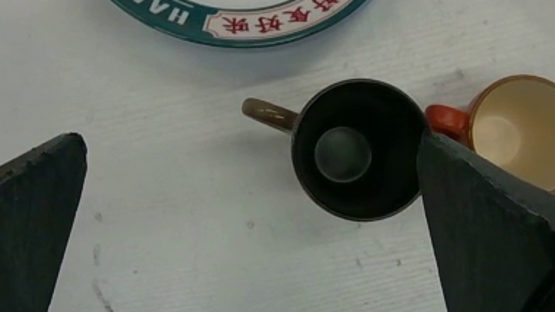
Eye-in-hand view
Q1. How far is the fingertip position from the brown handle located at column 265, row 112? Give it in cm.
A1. 13.3 centimeters

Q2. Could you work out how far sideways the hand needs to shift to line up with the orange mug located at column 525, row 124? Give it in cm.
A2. right by 15.6 centimeters

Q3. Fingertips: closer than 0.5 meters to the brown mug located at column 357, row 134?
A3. yes

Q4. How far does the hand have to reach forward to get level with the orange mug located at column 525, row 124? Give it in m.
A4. 0.123 meters

